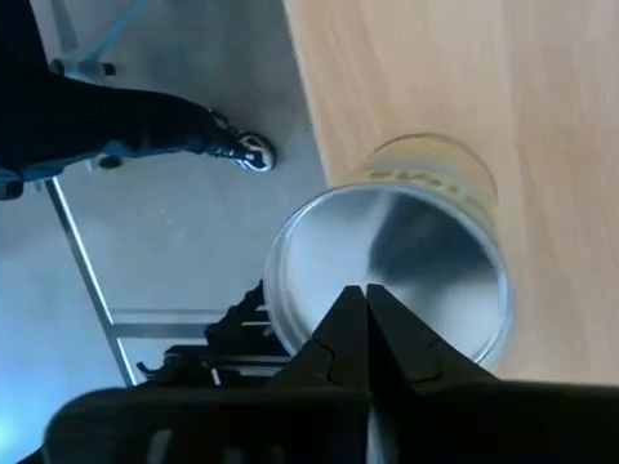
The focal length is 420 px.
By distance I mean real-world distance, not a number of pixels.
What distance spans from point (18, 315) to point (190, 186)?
1.352 metres

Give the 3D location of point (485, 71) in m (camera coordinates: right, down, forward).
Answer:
(0.072, -0.066, 0.169)

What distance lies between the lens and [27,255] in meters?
1.904

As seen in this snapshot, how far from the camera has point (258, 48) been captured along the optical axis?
1.171m

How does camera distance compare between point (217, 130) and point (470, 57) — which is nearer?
point (470, 57)

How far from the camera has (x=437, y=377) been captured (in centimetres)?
6.1

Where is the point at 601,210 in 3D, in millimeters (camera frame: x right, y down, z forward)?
(121, -9, 170)

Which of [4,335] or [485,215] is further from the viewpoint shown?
[4,335]

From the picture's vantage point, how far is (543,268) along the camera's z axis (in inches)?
7.32

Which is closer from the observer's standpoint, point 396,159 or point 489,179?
point 396,159

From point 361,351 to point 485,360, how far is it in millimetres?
63

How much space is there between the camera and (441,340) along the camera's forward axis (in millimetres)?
74

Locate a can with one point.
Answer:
(393,286)

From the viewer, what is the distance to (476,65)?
0.558ft

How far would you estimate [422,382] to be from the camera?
0.060m

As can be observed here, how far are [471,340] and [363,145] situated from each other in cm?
11.2

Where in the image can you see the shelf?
[570,155]

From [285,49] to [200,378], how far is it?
95.5cm

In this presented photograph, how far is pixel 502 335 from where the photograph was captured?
0.113 meters
